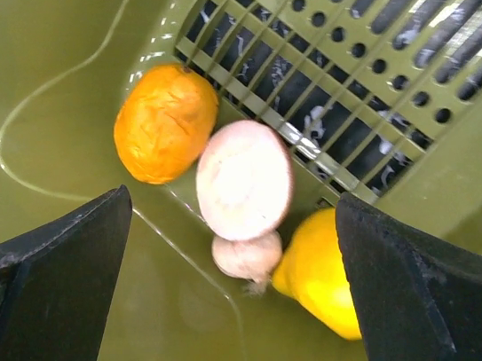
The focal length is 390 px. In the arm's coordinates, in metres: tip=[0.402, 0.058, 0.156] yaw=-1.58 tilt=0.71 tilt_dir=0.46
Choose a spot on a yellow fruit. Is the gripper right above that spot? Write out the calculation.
Yellow fruit: pixel (166, 119)
Spot straight below the gripper: (287, 148)
Gap right in the picture ≈ -0.070 m
Gap up in the picture ≈ 0.016 m
Picture right, in the arm's axes = (cos(yaw), sin(yaw)) = (cos(-1.58), sin(-1.58)) = (-0.009, -1.000)
Picture up, in the arm's axes = (-sin(yaw), cos(yaw)) = (1.000, -0.009)
Move = gap right × picture right + gap up × picture up = -0.070 × (-0.009, -1.000) + 0.016 × (1.000, -0.009) = (0.017, 0.070) m
Goal = tip + move = (0.402, 0.058) + (0.017, 0.070) = (0.419, 0.128) m
Distance to move = √(0.017² + 0.070²) = 0.072 m
Lined up (within 0.02 m)? 0.072 ≥ 0.02, so no
